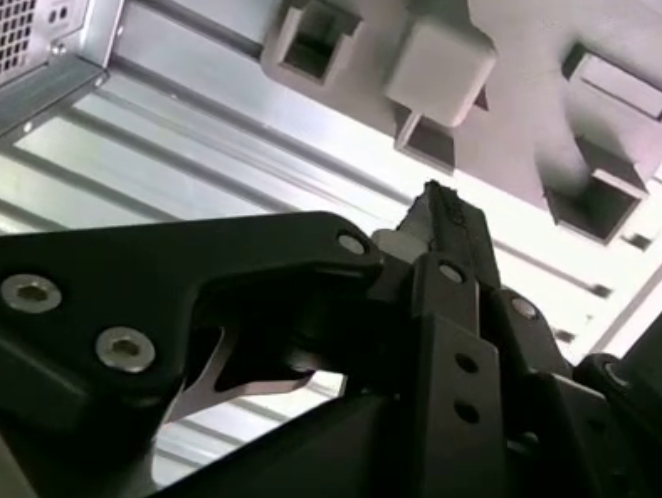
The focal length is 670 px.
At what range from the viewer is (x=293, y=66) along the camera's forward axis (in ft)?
1.03

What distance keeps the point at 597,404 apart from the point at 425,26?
136 millimetres

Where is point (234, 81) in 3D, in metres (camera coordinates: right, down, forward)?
(-0.051, -0.089, 0.365)

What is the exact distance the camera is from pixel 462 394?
0.285 ft

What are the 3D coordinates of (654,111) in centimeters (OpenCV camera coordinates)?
(16.4, -7.0, 32.5)

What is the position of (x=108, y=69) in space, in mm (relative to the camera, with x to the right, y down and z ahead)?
(-118, -96, 372)

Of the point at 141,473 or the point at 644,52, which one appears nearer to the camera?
the point at 141,473

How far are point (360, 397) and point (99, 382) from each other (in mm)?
34

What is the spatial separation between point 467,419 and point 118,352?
44 millimetres

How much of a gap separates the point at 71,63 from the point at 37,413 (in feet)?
1.01

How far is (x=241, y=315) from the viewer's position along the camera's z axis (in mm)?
104

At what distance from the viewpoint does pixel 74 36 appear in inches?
13.53

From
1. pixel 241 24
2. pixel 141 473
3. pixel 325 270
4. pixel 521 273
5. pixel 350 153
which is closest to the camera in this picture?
pixel 141 473

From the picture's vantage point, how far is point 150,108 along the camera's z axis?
380mm

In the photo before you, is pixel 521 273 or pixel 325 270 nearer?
pixel 325 270

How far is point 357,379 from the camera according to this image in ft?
0.38

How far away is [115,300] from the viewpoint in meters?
0.08

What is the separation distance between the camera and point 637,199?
319 millimetres

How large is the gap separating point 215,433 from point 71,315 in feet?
1.45

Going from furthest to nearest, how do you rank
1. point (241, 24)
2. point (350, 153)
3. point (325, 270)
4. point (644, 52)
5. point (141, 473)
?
point (350, 153) > point (241, 24) > point (644, 52) > point (325, 270) > point (141, 473)

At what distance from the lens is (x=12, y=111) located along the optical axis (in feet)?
0.96

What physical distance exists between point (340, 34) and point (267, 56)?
4.4 centimetres
